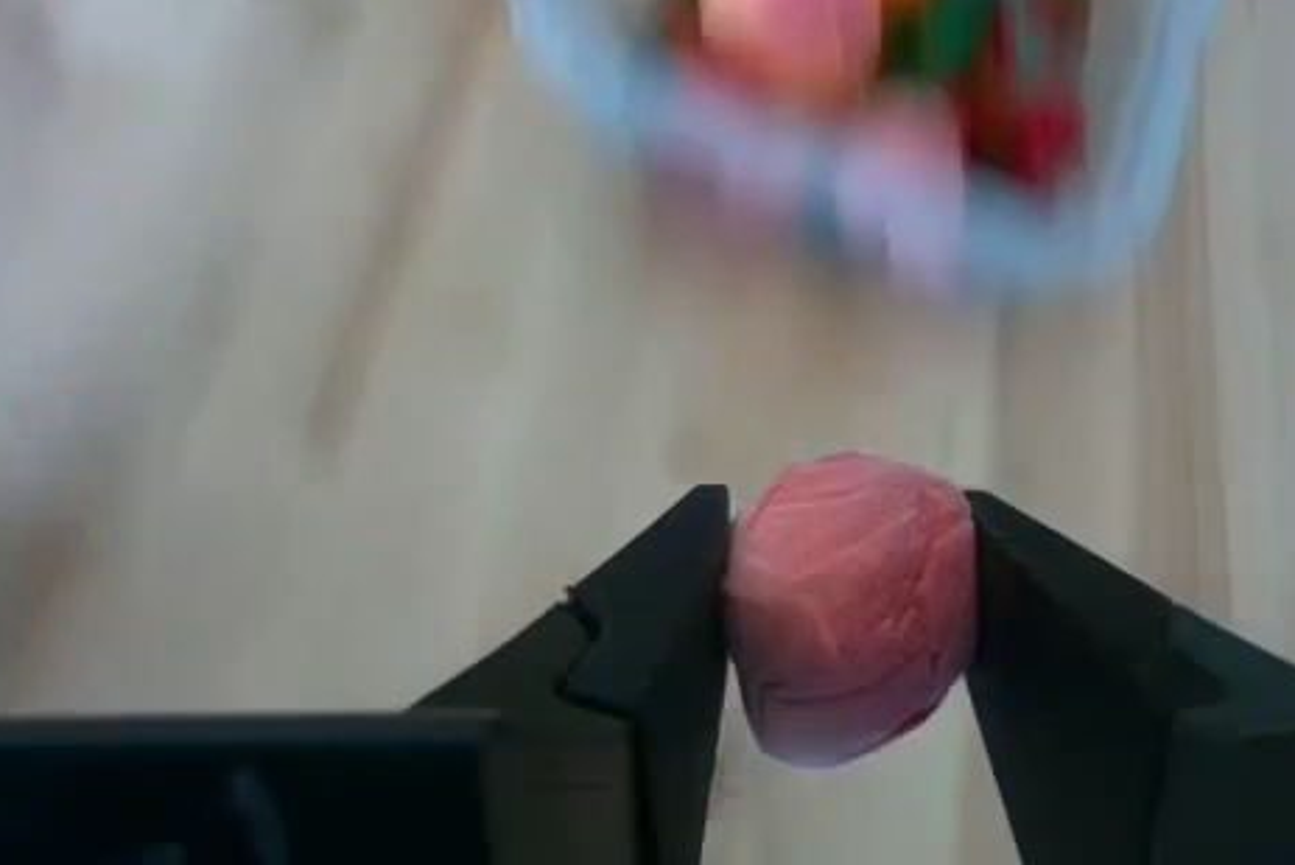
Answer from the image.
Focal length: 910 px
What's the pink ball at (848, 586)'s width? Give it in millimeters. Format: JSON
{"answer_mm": 25}
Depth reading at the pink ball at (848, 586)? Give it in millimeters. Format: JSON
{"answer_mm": 85}
